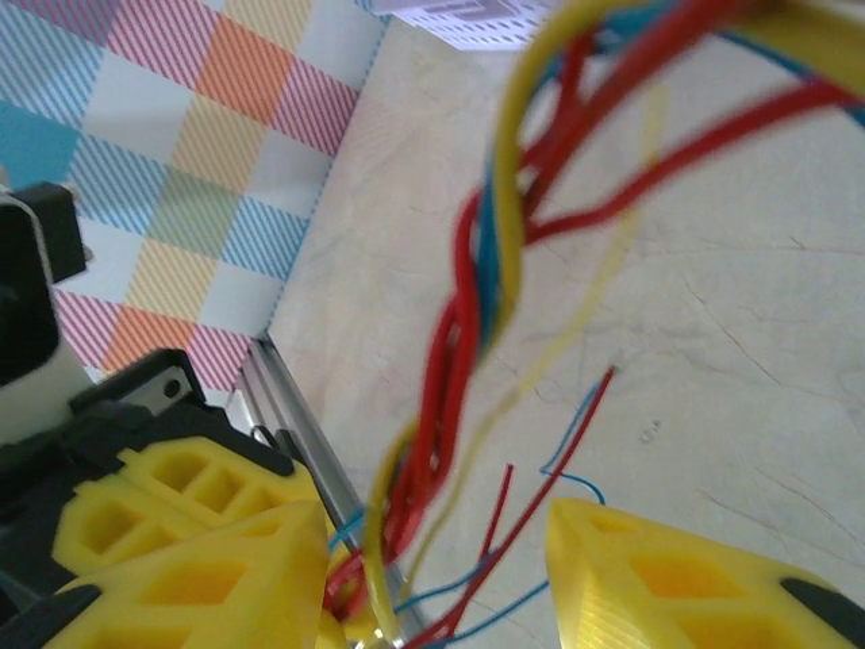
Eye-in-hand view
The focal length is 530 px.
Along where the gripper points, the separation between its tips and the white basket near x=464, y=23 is 34 cm.
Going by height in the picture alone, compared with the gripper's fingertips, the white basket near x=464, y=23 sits higher.
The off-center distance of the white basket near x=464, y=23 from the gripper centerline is 2 cm right.
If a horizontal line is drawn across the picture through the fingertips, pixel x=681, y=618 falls below it.
